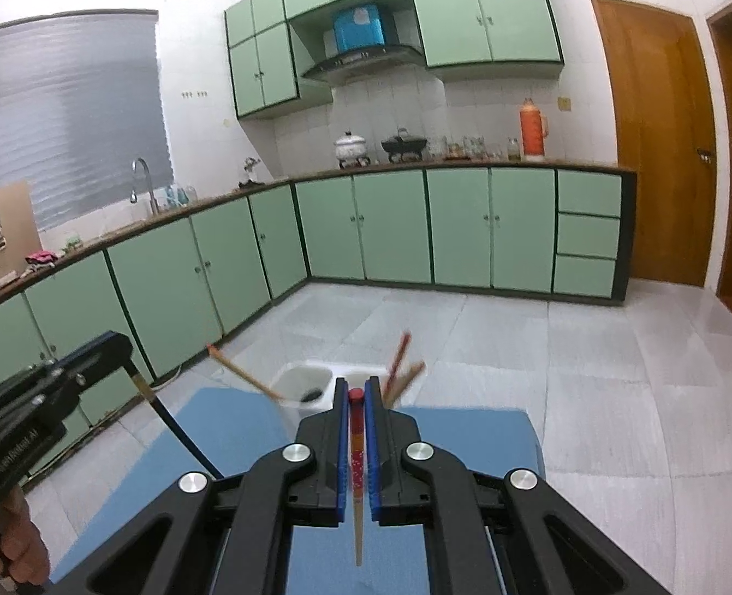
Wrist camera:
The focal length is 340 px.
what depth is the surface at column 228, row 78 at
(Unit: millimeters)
2136 millimeters
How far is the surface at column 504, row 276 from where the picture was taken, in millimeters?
1848 millimeters
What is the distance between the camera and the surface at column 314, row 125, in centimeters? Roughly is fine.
254 centimeters
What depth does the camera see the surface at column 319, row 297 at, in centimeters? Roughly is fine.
226 centimeters
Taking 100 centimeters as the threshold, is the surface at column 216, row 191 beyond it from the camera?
yes
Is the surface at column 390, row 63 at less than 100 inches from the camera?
yes
